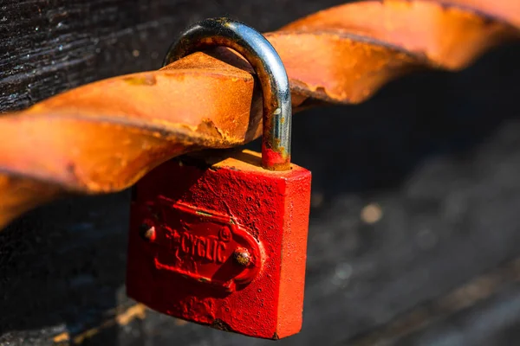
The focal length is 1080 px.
The z-distance from the camera to the metal shackle at 263,73 is 9.3 inches.
The actual distance between the red padlock at 225,216 and the surface at 58,282 is close to 3.1 inches.
Relative to the camera, the red padlock sits at a depth of 9.7 inches.
The scene depth at the surface at 136,208 is 10.4 inches.
Given the surface at 58,282 and the surface at 60,110, the farther one from the lens is the surface at 58,282.
The z-distance from the camera to the surface at 61,261 is 12.0 inches.
The distance of the metal shackle at 263,73 from the surface at 136,208 is about 2.0 inches.
